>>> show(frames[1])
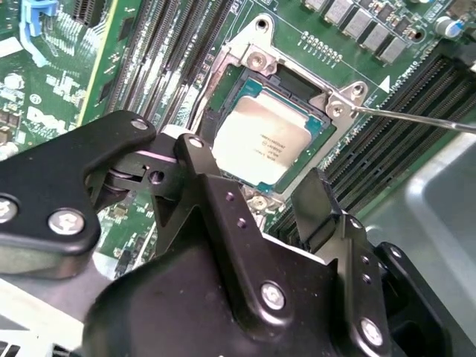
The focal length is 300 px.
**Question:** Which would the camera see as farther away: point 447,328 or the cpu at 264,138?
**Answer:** The cpu at 264,138 is deeper.

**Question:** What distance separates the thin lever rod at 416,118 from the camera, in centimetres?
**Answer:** It's roughly 11.2 cm from the lens.

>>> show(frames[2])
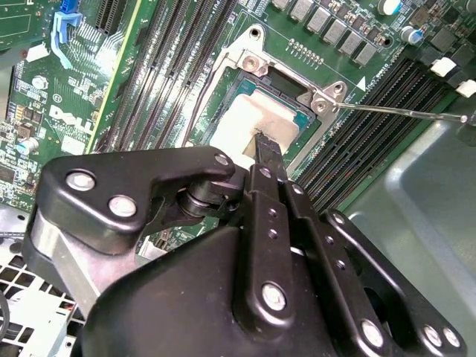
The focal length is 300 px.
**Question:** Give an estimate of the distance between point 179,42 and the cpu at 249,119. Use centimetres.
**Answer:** That's roughly 5.5 cm.

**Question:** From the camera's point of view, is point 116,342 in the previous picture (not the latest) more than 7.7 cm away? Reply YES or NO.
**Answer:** NO

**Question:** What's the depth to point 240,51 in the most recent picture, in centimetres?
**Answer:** 15.5 cm from the camera.

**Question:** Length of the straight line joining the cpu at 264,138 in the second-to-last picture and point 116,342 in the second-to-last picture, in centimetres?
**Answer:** approx 11.8 cm

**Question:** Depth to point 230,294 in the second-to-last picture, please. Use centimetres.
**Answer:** Depth: 6.5 cm.

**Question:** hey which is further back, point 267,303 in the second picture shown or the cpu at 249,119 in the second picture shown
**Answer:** The cpu at 249,119 in the second picture shown.

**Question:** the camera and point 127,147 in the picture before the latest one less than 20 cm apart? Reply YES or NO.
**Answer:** YES

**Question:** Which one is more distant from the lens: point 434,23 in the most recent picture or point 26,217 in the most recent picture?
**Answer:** Point 26,217 in the most recent picture is more distant.

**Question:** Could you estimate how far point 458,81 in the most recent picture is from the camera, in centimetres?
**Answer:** Approximately 14.5 cm.

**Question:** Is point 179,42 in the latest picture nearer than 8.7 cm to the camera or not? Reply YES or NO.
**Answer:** NO

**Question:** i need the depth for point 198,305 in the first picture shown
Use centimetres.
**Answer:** Maybe 6.1 cm.

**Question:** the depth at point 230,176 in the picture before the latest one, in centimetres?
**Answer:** Maybe 16.9 cm.

